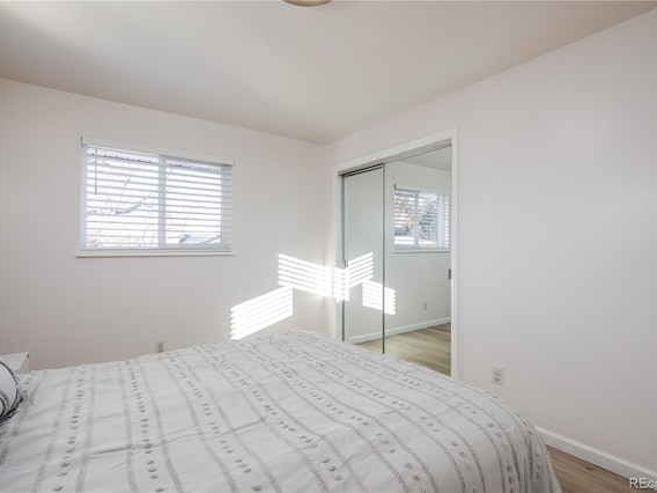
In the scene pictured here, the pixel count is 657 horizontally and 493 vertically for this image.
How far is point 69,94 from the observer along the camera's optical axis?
2.87m

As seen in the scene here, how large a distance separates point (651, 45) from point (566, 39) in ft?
1.39

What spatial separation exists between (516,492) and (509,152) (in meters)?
2.10

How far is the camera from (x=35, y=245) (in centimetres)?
274

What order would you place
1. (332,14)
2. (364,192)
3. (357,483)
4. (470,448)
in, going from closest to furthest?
(357,483) → (470,448) → (332,14) → (364,192)

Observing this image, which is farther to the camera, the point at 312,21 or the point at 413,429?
the point at 312,21

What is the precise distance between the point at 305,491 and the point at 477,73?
8.90ft

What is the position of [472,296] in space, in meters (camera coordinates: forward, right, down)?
(2.68, 1.11, 0.39)

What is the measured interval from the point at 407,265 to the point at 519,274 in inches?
49.9

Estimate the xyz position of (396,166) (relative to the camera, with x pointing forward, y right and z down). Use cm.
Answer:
(352, 68, -81)

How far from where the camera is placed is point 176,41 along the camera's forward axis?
2131 mm

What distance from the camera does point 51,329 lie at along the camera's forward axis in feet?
9.14

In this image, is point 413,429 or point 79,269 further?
point 79,269

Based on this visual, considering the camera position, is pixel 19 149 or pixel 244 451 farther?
pixel 19 149

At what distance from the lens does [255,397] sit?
1.35 m

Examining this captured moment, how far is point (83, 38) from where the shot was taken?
2.12 m

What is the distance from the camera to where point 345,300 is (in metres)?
4.06

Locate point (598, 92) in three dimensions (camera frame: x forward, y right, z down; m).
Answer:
(2.03, 1.58, -0.90)

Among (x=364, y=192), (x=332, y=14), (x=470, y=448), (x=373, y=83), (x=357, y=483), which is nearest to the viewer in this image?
(x=357, y=483)

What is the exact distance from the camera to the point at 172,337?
10.8ft

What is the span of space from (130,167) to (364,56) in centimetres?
224

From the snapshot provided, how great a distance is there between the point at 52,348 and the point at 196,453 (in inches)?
101

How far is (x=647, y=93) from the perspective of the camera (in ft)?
6.07
